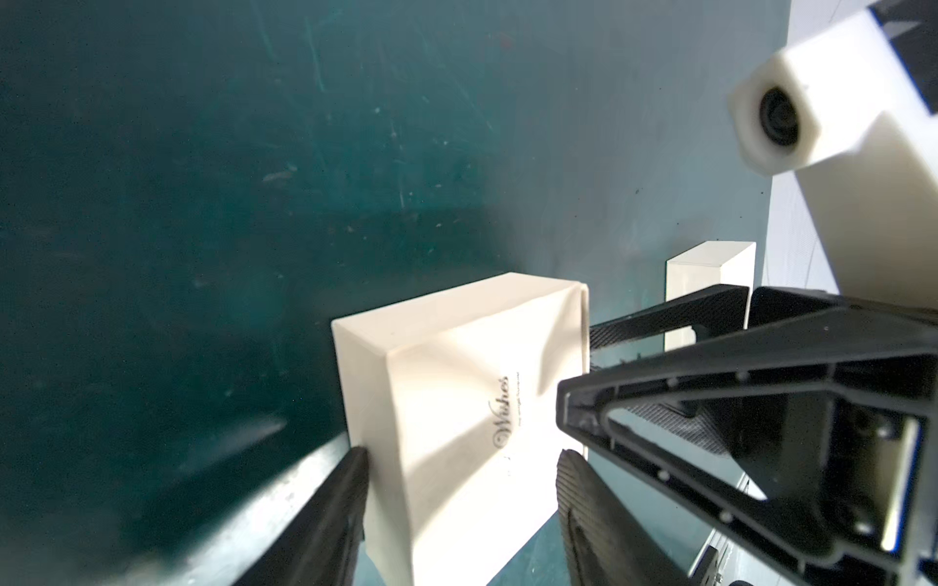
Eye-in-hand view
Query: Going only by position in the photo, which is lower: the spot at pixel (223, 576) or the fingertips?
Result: the spot at pixel (223, 576)
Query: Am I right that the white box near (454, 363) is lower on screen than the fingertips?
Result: no
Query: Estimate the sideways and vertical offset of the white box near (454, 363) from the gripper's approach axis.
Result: left: 0.003 m, then up: 0.030 m
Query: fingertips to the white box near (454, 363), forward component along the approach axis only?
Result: 0.008 m
